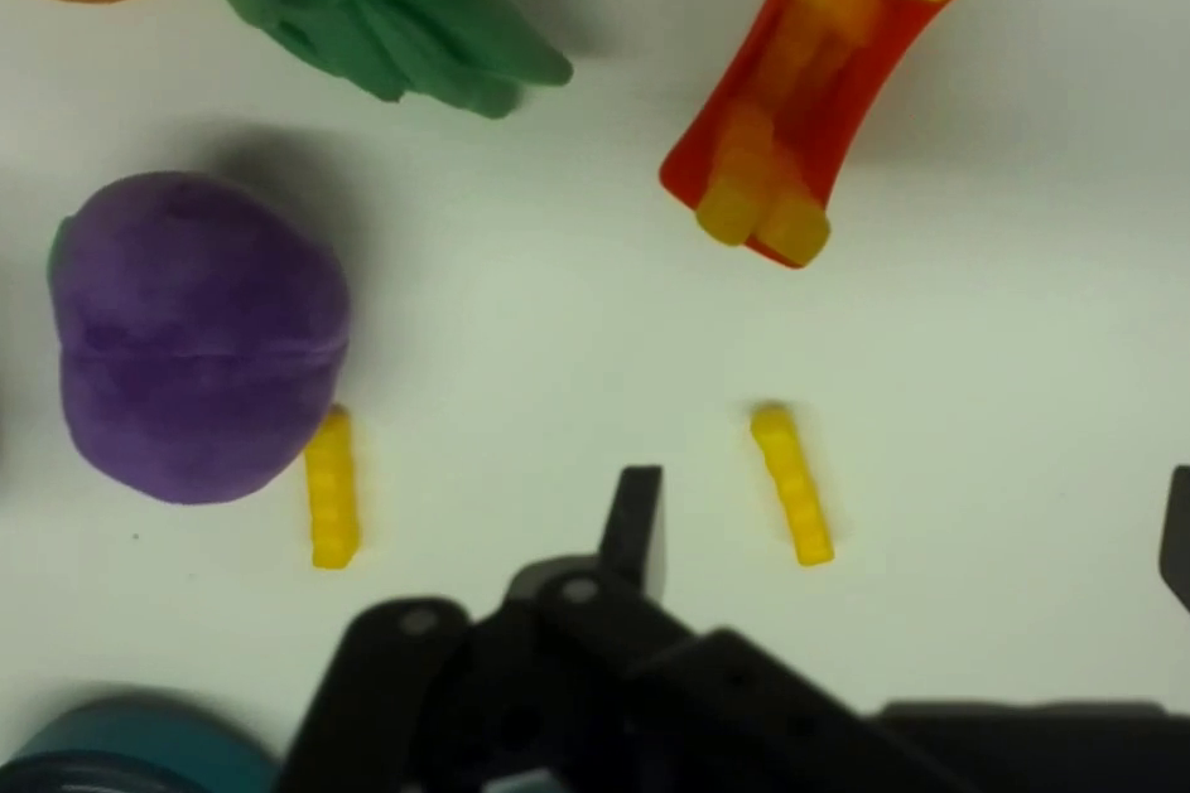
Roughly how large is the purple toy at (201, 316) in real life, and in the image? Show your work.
Actual span: about 8.1 cm
Opposite edges: (187, 173), (221, 501)
Span in the image = sqrt((221 - 187)^2 + (501 - 173)^2) = 330 px
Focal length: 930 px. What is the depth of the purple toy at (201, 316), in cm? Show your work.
Distance = focal length * actual span / span in the image = 930 * 8.1 / 330 = 22.8 cm
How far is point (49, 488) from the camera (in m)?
0.29
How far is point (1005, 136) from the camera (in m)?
0.25
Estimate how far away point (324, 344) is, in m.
0.23
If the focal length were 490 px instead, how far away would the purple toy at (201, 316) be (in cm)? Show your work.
Distance = focal length * actual span / span in the image = 490 * 8.1 / 330 = 12.0 cm
